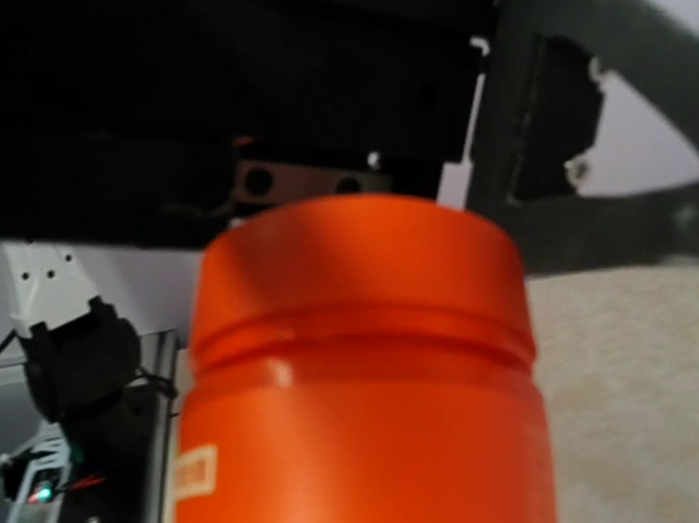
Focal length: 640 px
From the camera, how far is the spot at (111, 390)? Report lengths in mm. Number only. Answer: 472
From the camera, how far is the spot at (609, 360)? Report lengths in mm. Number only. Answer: 577
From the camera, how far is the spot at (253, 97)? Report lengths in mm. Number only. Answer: 112
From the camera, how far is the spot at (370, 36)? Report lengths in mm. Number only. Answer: 116
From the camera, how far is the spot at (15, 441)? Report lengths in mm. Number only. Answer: 564
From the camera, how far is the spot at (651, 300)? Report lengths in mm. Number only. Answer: 662
